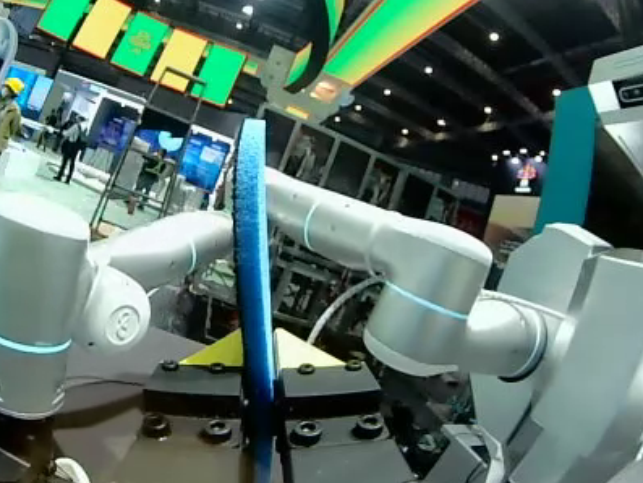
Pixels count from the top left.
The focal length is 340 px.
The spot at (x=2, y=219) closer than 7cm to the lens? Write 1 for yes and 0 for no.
0
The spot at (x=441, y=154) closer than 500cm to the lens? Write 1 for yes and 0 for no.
0
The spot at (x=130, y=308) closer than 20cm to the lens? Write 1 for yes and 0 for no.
0
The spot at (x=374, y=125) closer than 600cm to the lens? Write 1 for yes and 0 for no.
0
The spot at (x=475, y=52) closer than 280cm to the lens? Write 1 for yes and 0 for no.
0
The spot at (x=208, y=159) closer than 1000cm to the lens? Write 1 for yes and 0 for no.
1
